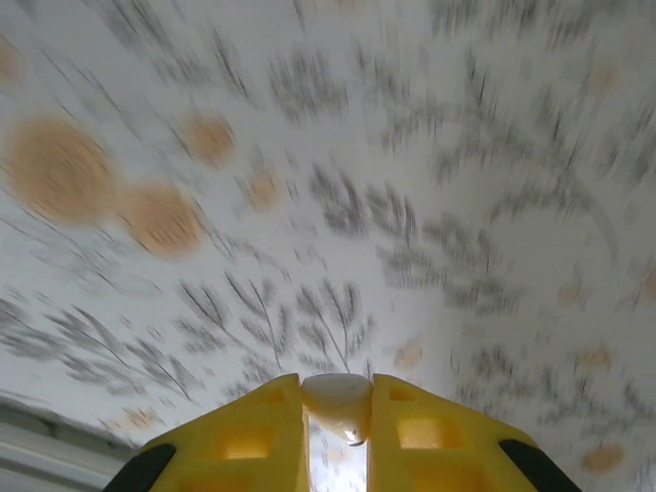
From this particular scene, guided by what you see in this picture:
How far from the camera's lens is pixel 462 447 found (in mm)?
65

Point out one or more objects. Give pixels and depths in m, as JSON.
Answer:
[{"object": "blurred floral desk", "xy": [410, 205], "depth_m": 0.159}]

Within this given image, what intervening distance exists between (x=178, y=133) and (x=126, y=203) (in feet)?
0.115

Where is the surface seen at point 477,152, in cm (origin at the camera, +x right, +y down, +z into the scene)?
(5.6, -3.6, 15.3)

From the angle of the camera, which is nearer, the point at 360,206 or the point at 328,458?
the point at 360,206

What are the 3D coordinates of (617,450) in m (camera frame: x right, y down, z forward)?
(0.152, 0.108, 0.209)

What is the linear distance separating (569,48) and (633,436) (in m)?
0.196

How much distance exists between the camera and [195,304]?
17.0 cm

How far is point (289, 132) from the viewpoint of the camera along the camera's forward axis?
0.148 m

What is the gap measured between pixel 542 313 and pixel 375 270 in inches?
3.14

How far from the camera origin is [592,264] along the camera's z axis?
0.172 metres

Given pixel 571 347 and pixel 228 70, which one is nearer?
pixel 228 70

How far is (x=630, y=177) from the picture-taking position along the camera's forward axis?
0.522 ft

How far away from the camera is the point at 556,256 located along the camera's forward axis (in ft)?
0.556

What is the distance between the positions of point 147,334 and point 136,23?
0.400 ft

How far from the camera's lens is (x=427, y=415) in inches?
2.81

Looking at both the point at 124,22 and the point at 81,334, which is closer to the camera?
the point at 124,22

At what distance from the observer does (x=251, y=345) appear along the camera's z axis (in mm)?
178
